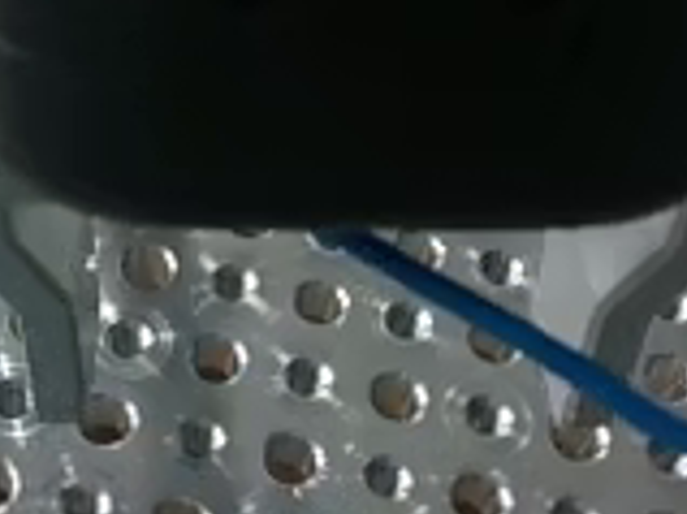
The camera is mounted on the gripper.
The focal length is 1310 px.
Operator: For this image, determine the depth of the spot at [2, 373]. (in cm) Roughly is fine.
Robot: 19 centimeters, roughly.
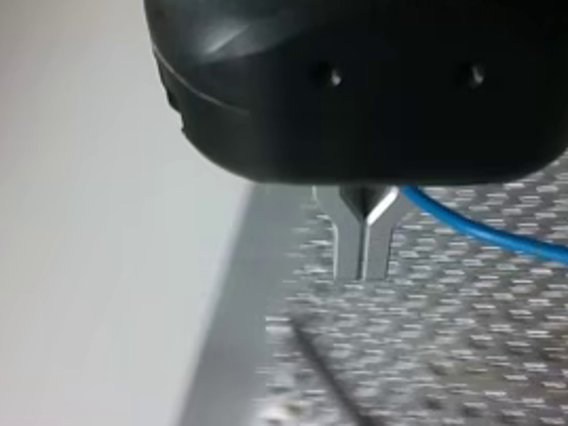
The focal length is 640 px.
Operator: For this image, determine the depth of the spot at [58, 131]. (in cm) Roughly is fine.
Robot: 55 centimeters, roughly.
